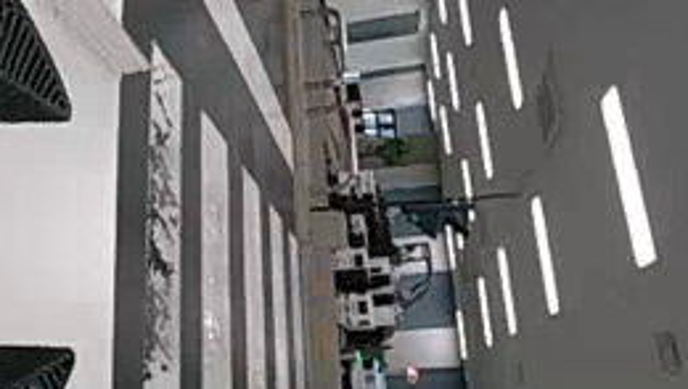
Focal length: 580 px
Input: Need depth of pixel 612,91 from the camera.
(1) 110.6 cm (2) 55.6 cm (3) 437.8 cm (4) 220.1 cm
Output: 3
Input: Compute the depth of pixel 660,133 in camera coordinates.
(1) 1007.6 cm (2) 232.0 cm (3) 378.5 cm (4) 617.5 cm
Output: 3
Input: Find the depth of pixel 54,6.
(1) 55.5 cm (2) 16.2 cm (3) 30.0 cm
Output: 1
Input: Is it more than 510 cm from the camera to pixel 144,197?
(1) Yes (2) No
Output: 2
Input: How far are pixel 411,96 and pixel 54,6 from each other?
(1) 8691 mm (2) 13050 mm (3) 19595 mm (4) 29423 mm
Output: 2
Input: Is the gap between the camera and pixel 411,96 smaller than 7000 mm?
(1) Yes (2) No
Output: 2
